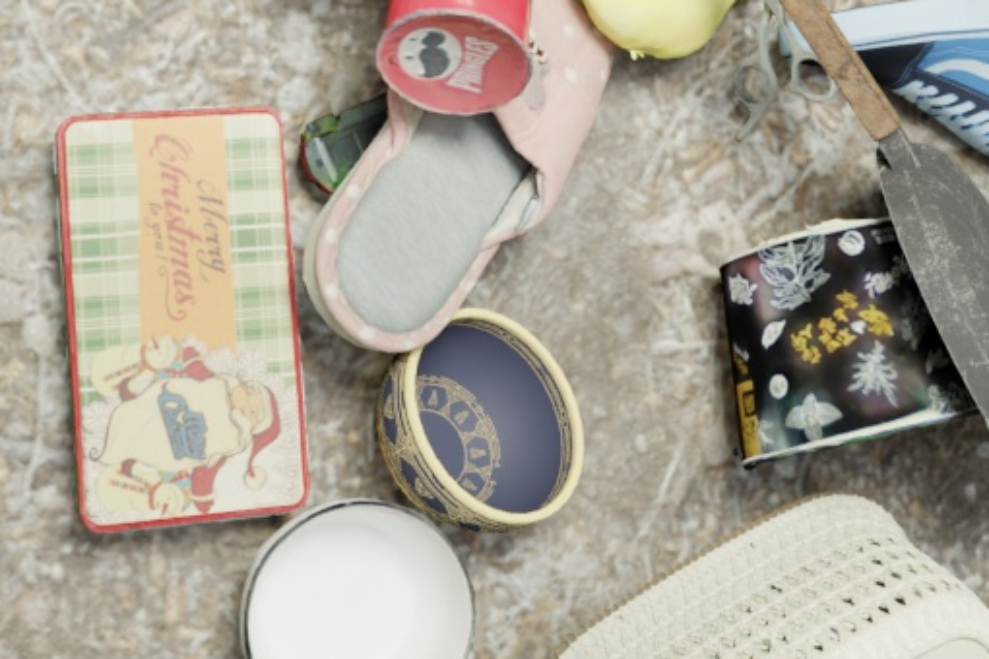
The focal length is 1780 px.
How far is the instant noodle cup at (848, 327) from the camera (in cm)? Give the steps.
Edge pixels: (741, 458), (974, 405)
Physical size ≈ 12.7 cm
Size in the image = √((974 - 741)² + (458 - 405)²) = 239 px
Depth = focal length · physical size / size in the image = 1780 · 12.7 / 239 = 94.6 cm
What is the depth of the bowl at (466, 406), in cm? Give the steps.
Edge pixels: (480, 308), (480, 530)
Physical size ≈ 11.3 cm
Size in the image = 530 - 308 = 222 px
Depth = focal length · physical size / size in the image = 1780 · 11.3 / 222 = 90.6 cm
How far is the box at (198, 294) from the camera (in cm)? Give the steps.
Edge pixels: (165, 110), (195, 521)
Physical size ≈ 20.5 cm
Size in the image = √((195 - 165)² + (521 - 110)²) = 412 px
Depth = focal length · physical size / size in the image = 1780 · 20.5 / 412 = 88.6 cm
